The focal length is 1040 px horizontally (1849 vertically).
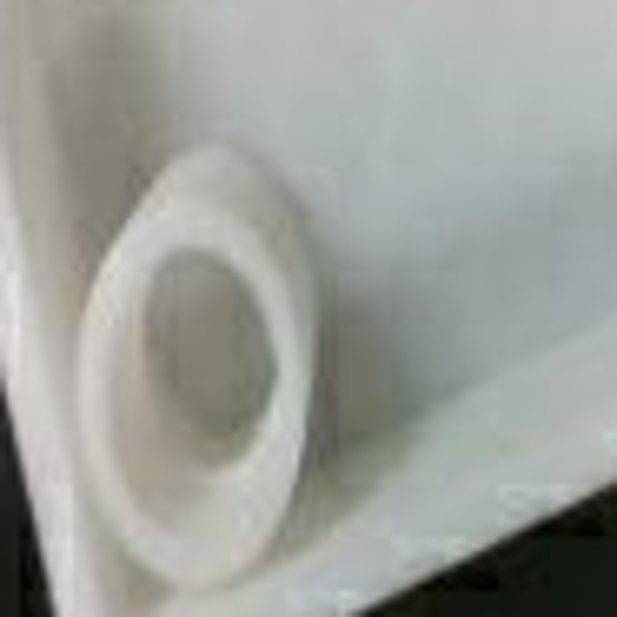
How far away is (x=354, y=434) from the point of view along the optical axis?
0.603 feet

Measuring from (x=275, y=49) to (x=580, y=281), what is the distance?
0.06 m

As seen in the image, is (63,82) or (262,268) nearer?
(262,268)

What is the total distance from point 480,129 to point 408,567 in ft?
0.15

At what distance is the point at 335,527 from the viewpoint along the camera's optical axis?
0.536 feet

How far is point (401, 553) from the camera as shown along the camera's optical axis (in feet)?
0.51

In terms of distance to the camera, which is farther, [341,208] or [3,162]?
[341,208]

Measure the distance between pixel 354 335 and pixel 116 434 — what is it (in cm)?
4.3

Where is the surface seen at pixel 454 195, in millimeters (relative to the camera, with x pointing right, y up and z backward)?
(25, 11, -177)

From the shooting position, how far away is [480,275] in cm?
17.8

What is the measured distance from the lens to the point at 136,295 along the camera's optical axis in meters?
0.16

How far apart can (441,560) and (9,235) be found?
0.07m

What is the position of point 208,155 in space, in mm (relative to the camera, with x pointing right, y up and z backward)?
(-16, 14, -175)

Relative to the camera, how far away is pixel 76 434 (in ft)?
0.52

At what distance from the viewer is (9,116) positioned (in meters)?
0.16

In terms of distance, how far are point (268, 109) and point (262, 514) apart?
1.60 inches

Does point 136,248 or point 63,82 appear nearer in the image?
point 136,248

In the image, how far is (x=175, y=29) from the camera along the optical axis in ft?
0.58

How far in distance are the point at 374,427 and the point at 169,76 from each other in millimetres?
48

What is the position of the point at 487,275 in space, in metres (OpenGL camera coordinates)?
(0.031, 0.003, -0.178)

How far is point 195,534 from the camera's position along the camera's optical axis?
0.16m
